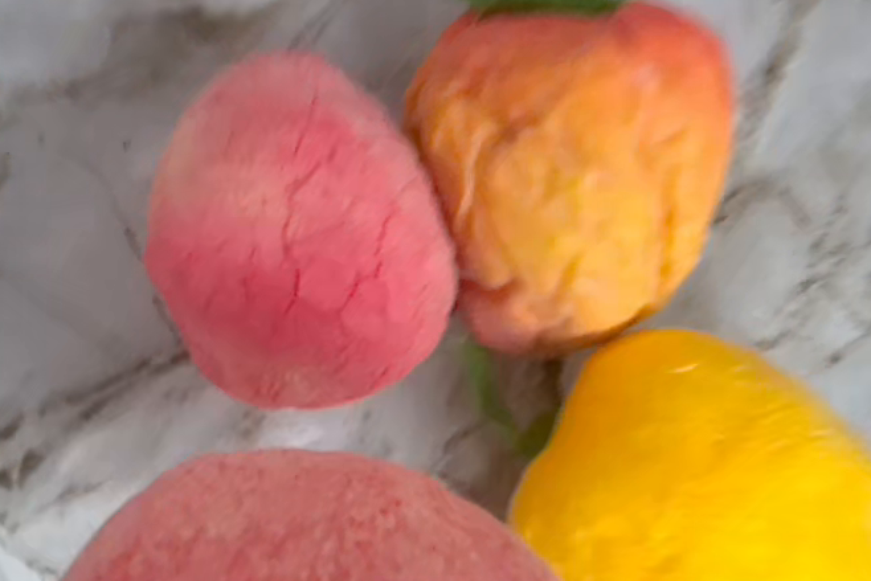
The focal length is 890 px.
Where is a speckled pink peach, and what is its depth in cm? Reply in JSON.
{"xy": [303, 260], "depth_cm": 14.7}
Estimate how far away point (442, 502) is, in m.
0.098
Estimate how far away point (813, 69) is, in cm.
22.9
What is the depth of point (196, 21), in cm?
20.5
